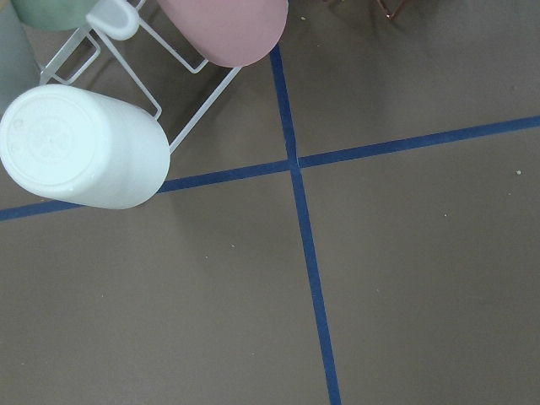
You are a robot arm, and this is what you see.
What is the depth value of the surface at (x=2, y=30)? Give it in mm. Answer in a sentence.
The distance from the camera to the surface at (x=2, y=30) is 225 mm.
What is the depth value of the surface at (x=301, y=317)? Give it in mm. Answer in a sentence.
The distance from the camera to the surface at (x=301, y=317) is 348 mm.
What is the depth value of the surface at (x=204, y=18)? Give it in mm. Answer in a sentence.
The distance from the camera to the surface at (x=204, y=18) is 230 mm.
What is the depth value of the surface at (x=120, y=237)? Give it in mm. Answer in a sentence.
The distance from the camera to the surface at (x=120, y=237) is 349 mm.
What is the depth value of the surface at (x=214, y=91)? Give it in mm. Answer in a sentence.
The distance from the camera to the surface at (x=214, y=91) is 340 mm.
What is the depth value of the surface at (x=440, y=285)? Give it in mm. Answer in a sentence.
The distance from the camera to the surface at (x=440, y=285) is 345 mm.
